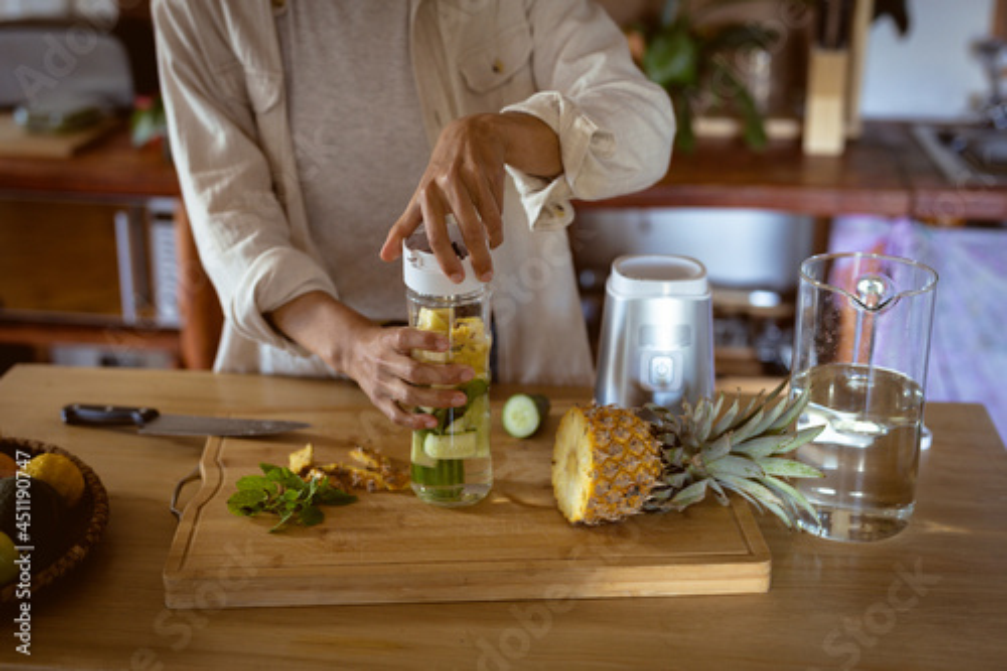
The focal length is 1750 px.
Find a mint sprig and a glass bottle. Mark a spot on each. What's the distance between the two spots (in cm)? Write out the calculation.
Mint sprig: at (284, 496), depth: about 150.1 cm
Glass bottle: at (470, 343), depth: about 148.7 cm
Difference in the image plane: about 20.6 cm
Depth difference = 150.1 - 148.7 = 1.4 cm
Straight-line distance = sqrt(difference in the image plane^2 + depth difference^2) = sqrt(20.6^2 + 1.4^2) = 20.6 cm
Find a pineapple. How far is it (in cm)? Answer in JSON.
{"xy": [679, 458], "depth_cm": 149.1}
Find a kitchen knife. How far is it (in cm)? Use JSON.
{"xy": [172, 422], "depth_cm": 167.9}
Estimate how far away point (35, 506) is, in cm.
142.1
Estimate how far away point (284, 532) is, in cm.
147.5
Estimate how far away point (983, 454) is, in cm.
166.5
